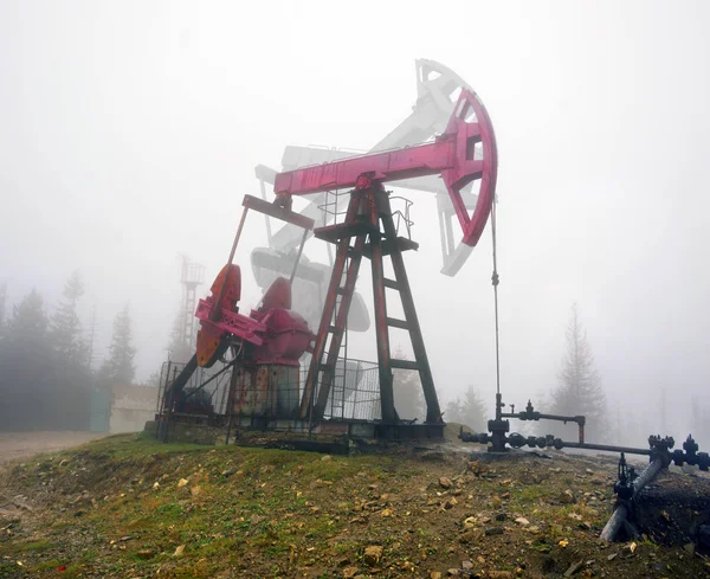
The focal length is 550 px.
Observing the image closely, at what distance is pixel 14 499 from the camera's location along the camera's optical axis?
9.37m

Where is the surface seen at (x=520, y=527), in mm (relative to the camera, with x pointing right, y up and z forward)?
(1433, -2064, 4766)

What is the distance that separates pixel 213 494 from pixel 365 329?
926 inches

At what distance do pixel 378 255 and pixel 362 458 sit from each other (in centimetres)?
390

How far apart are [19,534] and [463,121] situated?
367 inches

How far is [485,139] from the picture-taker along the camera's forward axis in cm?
948

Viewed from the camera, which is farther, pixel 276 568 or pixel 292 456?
pixel 292 456

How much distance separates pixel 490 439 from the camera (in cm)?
812

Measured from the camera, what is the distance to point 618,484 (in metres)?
4.51

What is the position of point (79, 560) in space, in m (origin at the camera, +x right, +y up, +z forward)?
(-2.74, -2.69, 5.46)

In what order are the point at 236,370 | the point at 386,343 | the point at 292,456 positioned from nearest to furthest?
the point at 292,456 → the point at 386,343 → the point at 236,370

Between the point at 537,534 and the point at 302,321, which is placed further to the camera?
the point at 302,321

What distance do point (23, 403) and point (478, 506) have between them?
33.8 metres

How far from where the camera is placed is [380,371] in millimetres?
9523

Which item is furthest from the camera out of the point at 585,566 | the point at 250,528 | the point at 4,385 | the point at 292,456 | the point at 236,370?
the point at 4,385

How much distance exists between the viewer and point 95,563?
17.5ft

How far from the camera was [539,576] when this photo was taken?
397 centimetres

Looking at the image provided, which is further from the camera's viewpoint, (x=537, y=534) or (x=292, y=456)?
(x=292, y=456)

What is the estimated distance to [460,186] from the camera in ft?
31.9

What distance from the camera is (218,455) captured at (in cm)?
880

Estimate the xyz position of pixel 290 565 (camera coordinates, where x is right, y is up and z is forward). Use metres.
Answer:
(-0.55, -2.34, 4.66)

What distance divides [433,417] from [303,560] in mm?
5915

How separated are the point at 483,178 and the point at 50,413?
32678 mm
